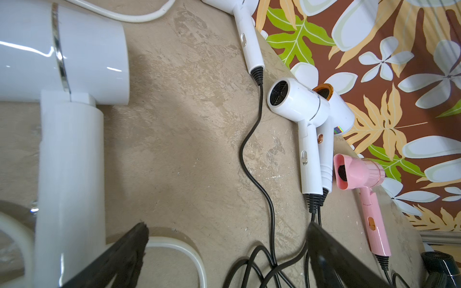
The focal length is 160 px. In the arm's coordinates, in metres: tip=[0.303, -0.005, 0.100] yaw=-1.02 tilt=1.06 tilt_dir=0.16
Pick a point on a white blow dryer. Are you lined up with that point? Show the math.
White blow dryer: pixel (293, 101)
Going straight down, the gripper lands at: (178, 231)
Offset right in the picture: about 0.161 m
Offset up in the picture: about 0.190 m
Picture right, in the arm's axes = (cos(yaw), sin(yaw)) = (cos(-1.02), sin(-1.02)) = (0.523, -0.852)
Picture up, in the arm's axes = (-sin(yaw), cos(yaw)) = (0.852, 0.523)
Move = offset right * picture right + offset up * picture up = 0.161 * (0.523, -0.852) + 0.190 * (0.852, 0.523) = (0.246, -0.038) m
New position = tip + move = (0.303, -0.005) + (0.246, -0.038) = (0.549, -0.043) m
Distance to move = sqrt(0.246^2 + (-0.038)^2) = 0.249 m
Lined up (within 0.02 m)? 0.249 >= 0.02, so no
